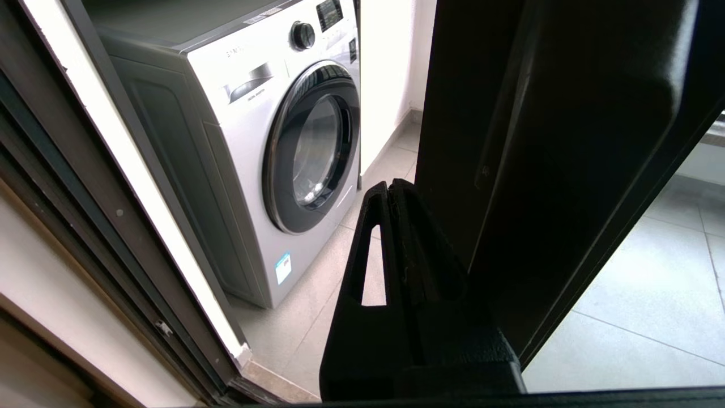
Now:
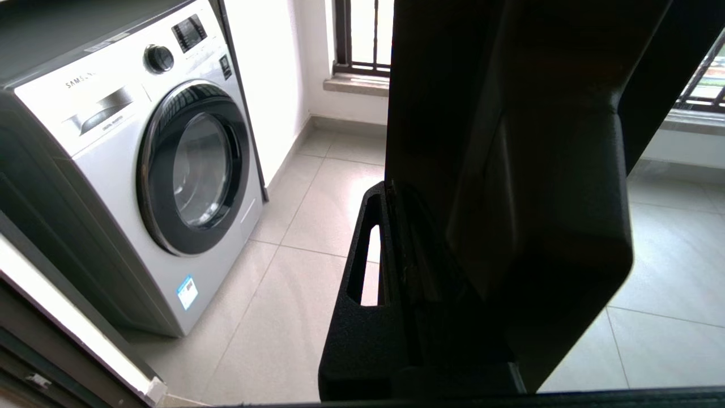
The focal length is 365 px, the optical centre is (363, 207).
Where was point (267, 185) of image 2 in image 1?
[363, 173]
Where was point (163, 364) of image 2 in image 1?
[251, 332]
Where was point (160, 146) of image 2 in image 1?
[289, 122]
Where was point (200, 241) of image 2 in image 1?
[302, 220]
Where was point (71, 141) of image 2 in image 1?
[221, 108]
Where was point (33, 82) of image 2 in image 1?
[202, 48]
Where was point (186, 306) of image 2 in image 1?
[279, 280]
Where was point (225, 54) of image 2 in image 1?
[354, 38]
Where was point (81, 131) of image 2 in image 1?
[230, 100]
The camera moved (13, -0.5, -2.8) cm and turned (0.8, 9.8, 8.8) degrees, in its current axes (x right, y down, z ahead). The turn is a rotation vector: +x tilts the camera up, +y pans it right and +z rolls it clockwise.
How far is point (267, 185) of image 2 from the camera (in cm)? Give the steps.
Same point in image 1: (363, 173)
Lens distortion: small
With the camera's turn undone = (363, 173) rotated by (-0.8, -9.8, -8.8) degrees = (295, 183)
Disparity in x = 295 - 267 = 28 px
Pixels from centre = 295 - 363 = -68 px
Depth = (focal length * move right - pixels from centre * move ahead) / disparity = (365 * 13 - (-68) * (-2.8)) / 28 = (4745 - 190.4) / 28 = 4554.6 / 28 = 162.7 cm
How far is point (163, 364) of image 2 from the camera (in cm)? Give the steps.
Same point in image 1: (251, 332)
Lens distortion: small
With the camera's turn undone = (251, 332) rotated by (-0.8, -9.8, -8.8) degrees = (201, 368)
Disparity in x = 201 - 163 = 38 px
Pixels from centre = 201 - 363 = -162 px
Depth = (focal length * move right - pixels from centre * move ahead) / disparity = (365 * 13 - (-162) * (-2.8)) / 38 = (4745 - 453.6) / 38 = 4291.4 / 38 = 112.9 cm
